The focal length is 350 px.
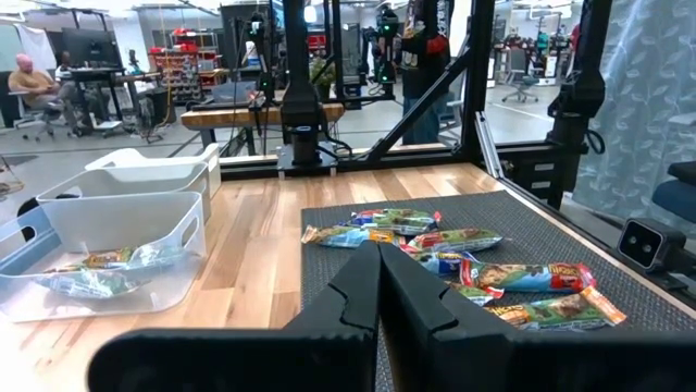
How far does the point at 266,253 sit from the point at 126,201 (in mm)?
189

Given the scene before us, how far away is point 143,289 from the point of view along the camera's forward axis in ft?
1.170

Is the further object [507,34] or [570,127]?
[507,34]

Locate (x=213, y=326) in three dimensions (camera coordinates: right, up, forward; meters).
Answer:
(-0.134, -0.123, 0.342)

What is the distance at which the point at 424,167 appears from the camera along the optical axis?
782 mm

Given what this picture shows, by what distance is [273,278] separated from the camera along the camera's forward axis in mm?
413

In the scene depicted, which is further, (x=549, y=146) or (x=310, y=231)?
(x=549, y=146)

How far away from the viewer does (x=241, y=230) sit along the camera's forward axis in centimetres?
53.6

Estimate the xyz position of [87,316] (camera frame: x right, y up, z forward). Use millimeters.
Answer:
(-277, -123, 367)

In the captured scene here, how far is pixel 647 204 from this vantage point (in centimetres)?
223.6

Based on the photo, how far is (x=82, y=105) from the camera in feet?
13.770

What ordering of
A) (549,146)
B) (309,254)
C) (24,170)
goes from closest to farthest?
(309,254)
(549,146)
(24,170)

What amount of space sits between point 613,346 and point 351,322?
1.42 inches

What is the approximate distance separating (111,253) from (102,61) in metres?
4.787

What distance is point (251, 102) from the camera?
1797 millimetres

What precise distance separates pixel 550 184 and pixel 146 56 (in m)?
4.654

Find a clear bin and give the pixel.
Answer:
(131, 223)

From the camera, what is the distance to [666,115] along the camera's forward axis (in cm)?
204.2
